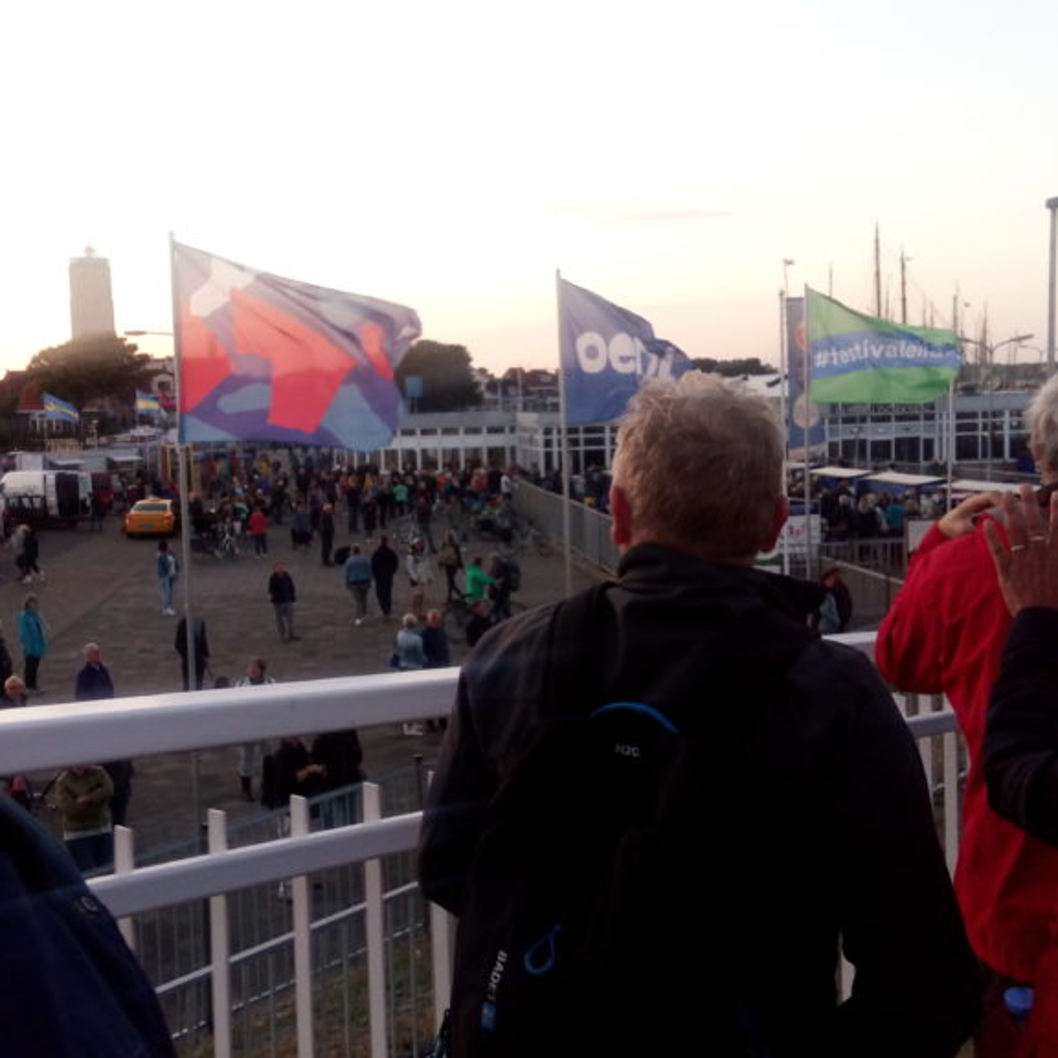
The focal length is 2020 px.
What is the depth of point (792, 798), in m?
2.220
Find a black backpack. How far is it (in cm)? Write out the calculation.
Position in the image: (612, 864)
Edge pixels: (555, 1053), (724, 616)
Apparent size = √((724 − 555)² + (1053 − 616)²) = 469 px
Real size ≈ 51.5 cm
Depth = focal length × real size / apparent size = 2020 × 51.5 / 469 = 221.8 cm
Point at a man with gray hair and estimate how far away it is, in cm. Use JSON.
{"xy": [972, 629], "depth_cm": 242.4}
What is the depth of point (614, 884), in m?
2.202
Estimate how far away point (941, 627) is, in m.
2.445
